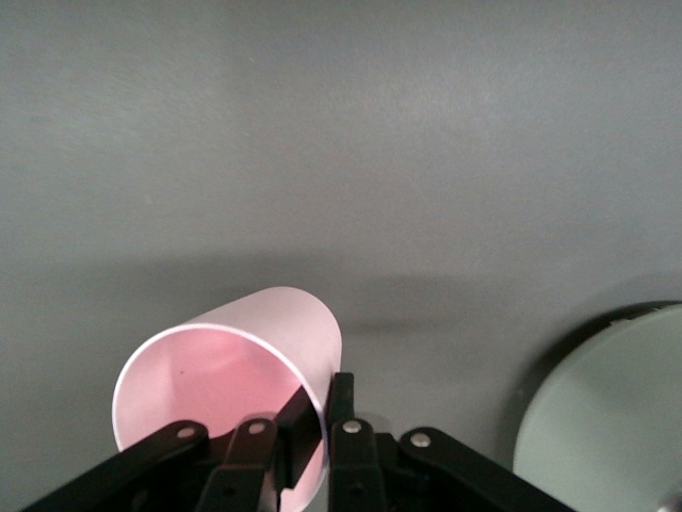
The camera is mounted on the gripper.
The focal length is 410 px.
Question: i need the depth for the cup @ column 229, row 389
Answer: The camera is 8.0 inches from the cup @ column 229, row 389.

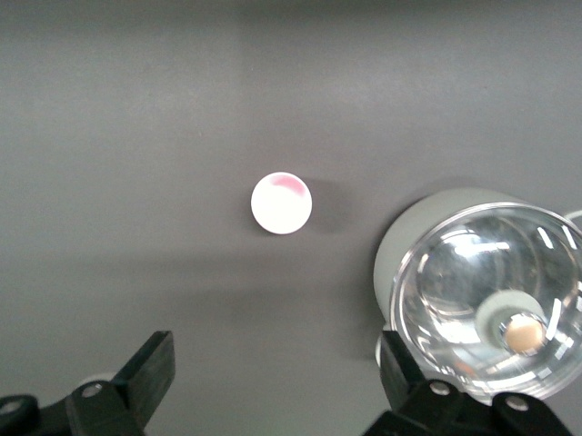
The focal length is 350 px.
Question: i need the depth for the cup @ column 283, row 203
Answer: The camera is 19.9 inches from the cup @ column 283, row 203.

